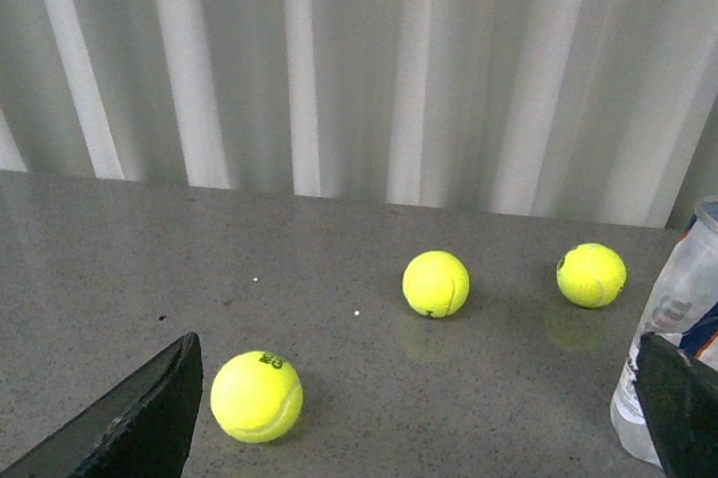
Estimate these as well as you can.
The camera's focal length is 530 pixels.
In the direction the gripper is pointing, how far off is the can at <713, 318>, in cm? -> Close to 18.9 centimeters.
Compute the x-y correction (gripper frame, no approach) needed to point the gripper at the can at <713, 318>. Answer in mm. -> Move the gripper 212 millimeters right and 139 millimeters down.
